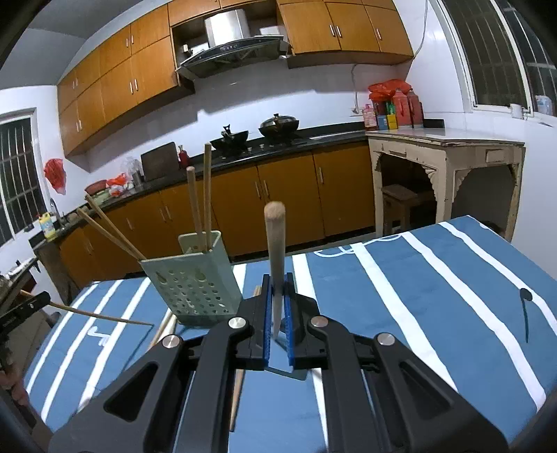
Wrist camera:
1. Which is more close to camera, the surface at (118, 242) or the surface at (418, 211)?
the surface at (118, 242)
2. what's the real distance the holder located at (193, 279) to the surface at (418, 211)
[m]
about 1.35 meters
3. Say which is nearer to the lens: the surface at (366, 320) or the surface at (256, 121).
the surface at (366, 320)
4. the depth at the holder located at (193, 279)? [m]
about 0.28 meters
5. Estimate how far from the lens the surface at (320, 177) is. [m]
about 1.43 meters
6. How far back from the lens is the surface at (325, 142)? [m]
about 1.34 meters
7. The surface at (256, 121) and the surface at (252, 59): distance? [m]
about 0.60 meters
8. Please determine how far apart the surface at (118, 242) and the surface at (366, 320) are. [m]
about 0.38 meters
